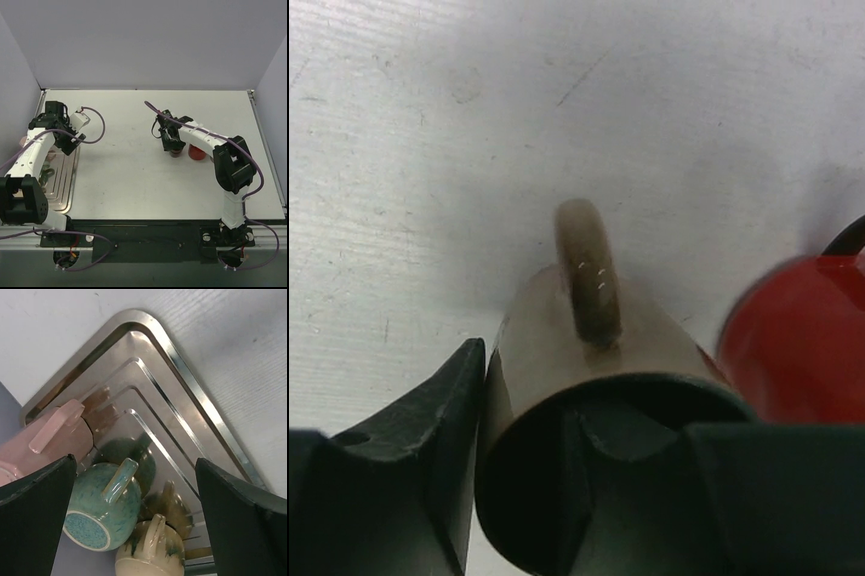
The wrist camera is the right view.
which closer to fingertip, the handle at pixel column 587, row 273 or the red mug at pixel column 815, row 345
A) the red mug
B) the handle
B) the handle
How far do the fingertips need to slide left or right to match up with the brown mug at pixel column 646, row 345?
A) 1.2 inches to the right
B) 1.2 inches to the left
A) 1.2 inches to the right
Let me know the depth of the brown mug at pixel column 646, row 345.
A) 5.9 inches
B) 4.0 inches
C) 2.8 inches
B) 4.0 inches
